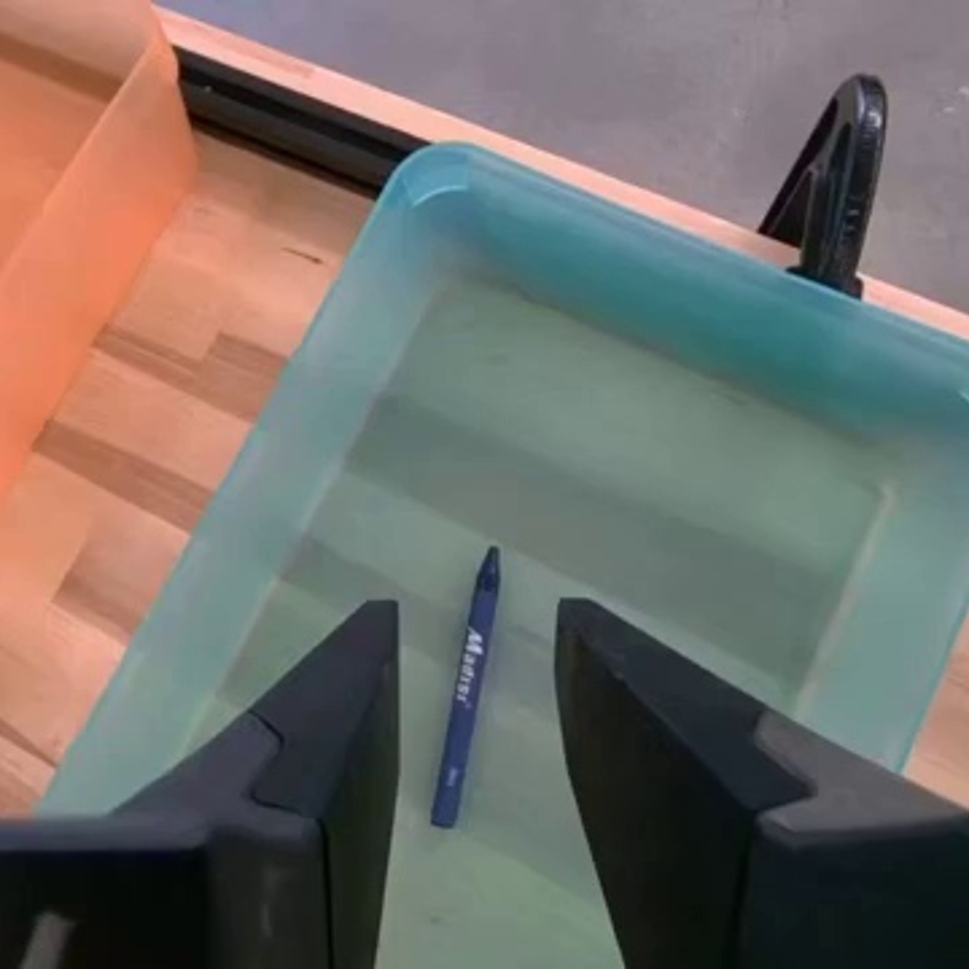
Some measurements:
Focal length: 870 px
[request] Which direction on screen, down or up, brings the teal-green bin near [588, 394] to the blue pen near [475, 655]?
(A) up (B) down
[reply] B
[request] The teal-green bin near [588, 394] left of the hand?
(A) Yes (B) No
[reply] B
